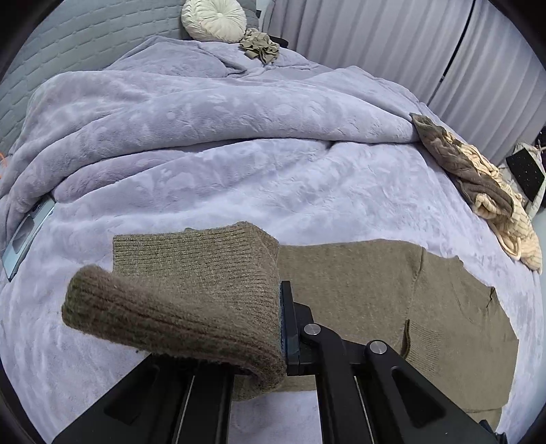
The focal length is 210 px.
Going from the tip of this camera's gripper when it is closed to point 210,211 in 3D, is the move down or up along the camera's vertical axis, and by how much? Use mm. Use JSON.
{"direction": "up", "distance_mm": 58}

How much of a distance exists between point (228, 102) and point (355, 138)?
9.87 inches

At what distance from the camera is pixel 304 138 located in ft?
1.084

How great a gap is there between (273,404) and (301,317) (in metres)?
0.110

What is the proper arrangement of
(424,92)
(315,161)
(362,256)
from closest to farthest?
(362,256) < (315,161) < (424,92)

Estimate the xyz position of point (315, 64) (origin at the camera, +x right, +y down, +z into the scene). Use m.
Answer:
(0.239, -0.983, 0.926)

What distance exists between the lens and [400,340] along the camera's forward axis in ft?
0.568

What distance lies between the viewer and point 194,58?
19.65 inches

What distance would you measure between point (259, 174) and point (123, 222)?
18.2 cm

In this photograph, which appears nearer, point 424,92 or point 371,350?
point 371,350

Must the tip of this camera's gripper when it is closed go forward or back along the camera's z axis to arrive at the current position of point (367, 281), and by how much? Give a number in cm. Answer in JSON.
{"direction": "forward", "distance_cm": 7.0}

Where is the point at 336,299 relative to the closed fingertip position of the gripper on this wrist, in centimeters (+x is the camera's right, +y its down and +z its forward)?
(5.9, 2.7, 5.6)

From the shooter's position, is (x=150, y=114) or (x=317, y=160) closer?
(x=150, y=114)

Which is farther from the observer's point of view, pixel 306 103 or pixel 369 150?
pixel 369 150

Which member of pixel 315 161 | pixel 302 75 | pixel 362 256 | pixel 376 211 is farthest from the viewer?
pixel 302 75

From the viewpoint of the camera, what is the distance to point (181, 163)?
0.761ft

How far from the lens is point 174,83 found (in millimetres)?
343

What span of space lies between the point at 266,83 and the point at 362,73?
0.956 meters

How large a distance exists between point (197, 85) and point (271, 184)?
32.7 cm

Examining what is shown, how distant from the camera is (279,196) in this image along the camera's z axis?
0.855 ft

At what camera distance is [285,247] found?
0.683 feet

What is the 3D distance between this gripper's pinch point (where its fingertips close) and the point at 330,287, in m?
0.084

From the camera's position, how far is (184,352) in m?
0.050

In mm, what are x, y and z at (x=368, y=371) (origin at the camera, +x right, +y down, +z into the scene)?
(34, 50, 59)

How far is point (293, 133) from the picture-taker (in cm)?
30.8

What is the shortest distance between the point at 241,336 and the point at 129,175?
0.252 meters

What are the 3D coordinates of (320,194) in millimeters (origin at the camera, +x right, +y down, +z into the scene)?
(62, -52, 275)
